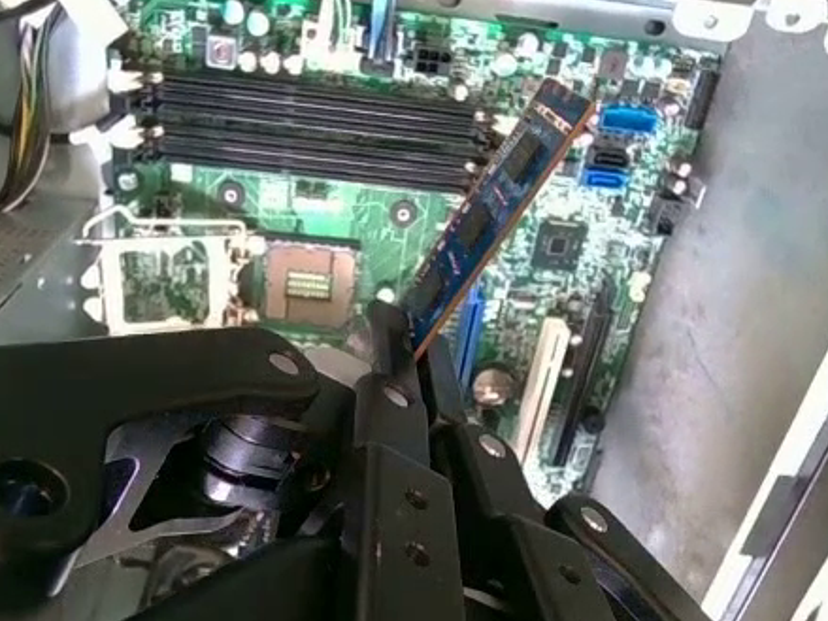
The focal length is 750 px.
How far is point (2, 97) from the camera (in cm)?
30.5
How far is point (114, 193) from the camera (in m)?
0.32
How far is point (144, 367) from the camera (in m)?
0.10
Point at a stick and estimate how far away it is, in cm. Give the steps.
Pixel: (502, 210)
Edge pixels: (413, 328), (571, 93)
Size in the image = √((571 - 413)² + (328 - 93)²) = 283 px
Actual size ≈ 5.4 cm
Distance = focal length × actual size / size in the image = 750 × 5.4 / 283 = 14.3 cm
